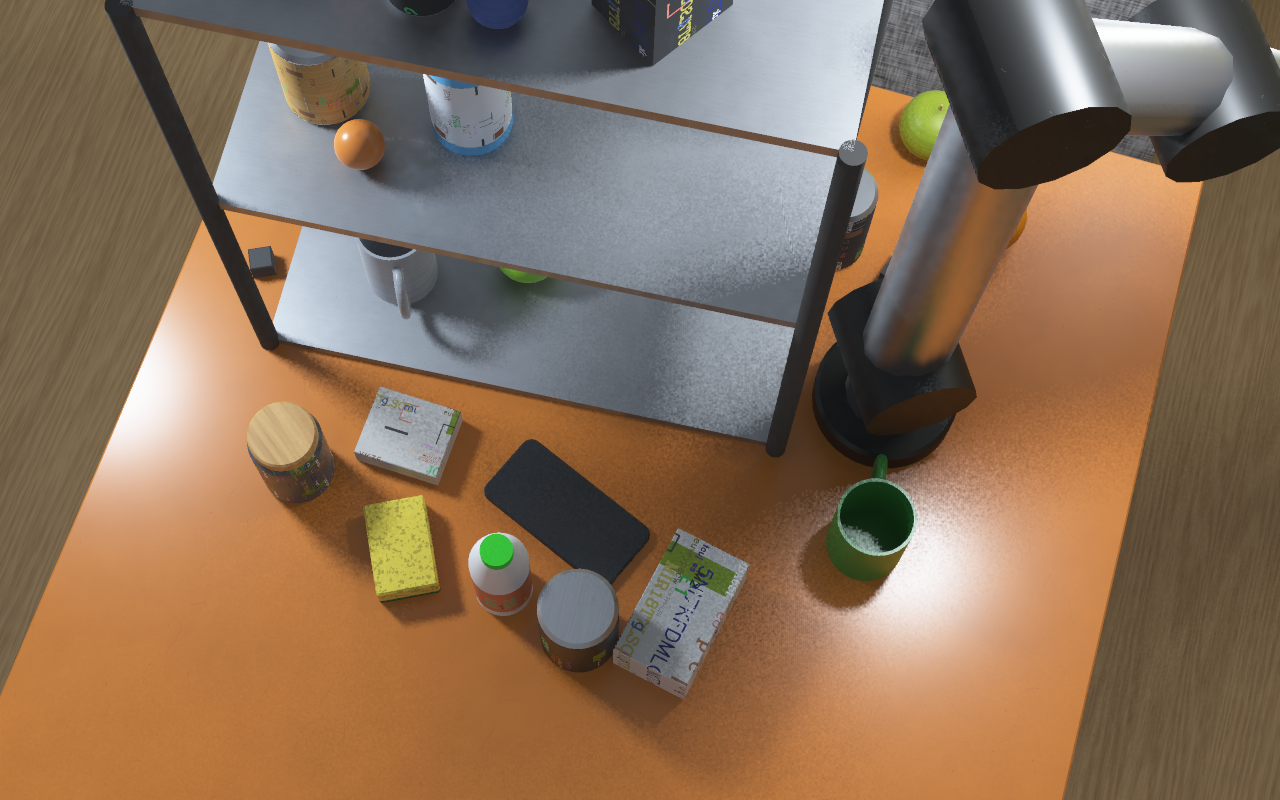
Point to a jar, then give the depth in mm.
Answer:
(290, 452), 1753 mm

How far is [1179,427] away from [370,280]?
1471 millimetres

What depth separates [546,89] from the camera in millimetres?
1299

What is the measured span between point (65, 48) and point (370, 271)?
56.78 inches

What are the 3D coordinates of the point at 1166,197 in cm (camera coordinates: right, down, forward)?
(54.7, -21.0, 198.0)

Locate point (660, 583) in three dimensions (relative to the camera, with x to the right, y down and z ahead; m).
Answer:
(0.019, 0.170, 1.768)

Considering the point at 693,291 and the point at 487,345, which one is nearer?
the point at 693,291

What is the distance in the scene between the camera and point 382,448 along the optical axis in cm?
184.5

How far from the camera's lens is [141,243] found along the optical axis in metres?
2.95

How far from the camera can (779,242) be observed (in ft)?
5.26

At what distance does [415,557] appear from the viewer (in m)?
1.80

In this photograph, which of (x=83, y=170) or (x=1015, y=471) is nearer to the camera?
(x=1015, y=471)

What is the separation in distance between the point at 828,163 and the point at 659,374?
1.139ft

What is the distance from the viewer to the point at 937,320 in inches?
62.62

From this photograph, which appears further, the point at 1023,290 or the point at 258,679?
the point at 1023,290

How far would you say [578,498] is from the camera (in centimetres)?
185.0

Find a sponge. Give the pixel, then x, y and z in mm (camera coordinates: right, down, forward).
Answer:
(401, 549), at (-226, 142, 1806)

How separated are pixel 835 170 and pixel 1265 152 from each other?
0.41 meters

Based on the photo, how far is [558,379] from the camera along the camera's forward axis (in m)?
1.89
